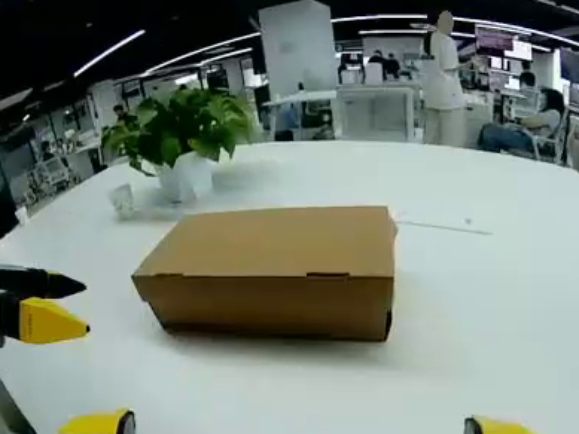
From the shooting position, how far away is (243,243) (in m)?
0.362

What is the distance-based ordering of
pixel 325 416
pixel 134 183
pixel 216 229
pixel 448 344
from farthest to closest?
pixel 134 183 > pixel 216 229 > pixel 448 344 > pixel 325 416

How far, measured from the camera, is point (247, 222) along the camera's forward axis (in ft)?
1.344

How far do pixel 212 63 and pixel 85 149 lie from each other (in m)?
2.865

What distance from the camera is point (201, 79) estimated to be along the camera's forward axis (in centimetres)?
574.9

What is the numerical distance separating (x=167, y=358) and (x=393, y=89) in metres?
1.818

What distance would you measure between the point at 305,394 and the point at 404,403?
0.094 metres

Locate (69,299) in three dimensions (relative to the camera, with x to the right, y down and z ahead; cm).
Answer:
(-41.9, 13.5, 47.4)

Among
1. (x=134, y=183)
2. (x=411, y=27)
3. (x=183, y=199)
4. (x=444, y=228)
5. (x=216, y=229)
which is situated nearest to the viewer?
(x=216, y=229)

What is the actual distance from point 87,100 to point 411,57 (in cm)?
646.1

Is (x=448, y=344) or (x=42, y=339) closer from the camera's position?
(x=42, y=339)

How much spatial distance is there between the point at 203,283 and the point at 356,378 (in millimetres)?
186

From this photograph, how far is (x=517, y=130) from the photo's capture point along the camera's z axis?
229.3cm

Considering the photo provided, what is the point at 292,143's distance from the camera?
123.5 cm

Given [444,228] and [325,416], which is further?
[444,228]

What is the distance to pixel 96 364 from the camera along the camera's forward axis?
323 mm

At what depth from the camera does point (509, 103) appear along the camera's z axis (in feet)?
8.990

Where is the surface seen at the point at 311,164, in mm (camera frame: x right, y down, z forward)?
(65, -158, 925)

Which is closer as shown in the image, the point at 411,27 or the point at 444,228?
the point at 444,228

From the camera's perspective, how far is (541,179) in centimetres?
68.2

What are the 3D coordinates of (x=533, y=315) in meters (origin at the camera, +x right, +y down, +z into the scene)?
(0.303, 0.107, 0.289)

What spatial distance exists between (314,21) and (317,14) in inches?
6.56

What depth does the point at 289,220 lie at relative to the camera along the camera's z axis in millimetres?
395
